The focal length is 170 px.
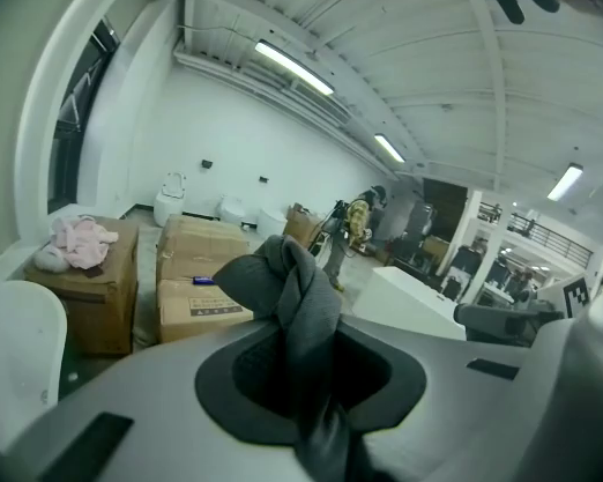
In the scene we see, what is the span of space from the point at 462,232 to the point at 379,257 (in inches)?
93.34

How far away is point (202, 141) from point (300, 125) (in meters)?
1.973

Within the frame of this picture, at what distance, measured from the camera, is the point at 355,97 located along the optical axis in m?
2.362

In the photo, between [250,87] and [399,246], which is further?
[399,246]

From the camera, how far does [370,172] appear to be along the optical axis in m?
4.858

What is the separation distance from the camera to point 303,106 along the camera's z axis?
8.813ft

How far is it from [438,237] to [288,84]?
5.216m

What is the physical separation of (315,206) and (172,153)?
3248 mm

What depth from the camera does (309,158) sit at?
3652 mm

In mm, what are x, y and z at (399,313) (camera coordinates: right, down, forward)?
(1003, 764, 1614)

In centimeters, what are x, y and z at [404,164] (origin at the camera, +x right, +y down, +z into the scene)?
(286.6, -208.2, 416.1)

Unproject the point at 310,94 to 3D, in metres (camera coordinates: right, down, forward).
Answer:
(0.147, -2.495, 2.414)

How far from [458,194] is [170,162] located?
21.397 feet

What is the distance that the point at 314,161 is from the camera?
3753mm

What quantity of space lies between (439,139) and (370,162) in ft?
7.068

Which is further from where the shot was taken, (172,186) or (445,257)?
(445,257)

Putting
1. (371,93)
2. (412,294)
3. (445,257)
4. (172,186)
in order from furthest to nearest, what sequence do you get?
(445,257) > (172,186) > (371,93) > (412,294)

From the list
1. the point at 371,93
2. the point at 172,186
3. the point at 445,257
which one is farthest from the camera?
the point at 445,257

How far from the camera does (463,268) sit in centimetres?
318.6

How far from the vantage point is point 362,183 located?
4.844 meters

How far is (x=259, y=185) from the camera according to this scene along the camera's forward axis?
3.343m

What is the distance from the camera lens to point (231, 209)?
2.734m

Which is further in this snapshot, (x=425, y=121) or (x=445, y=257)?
(x=445, y=257)
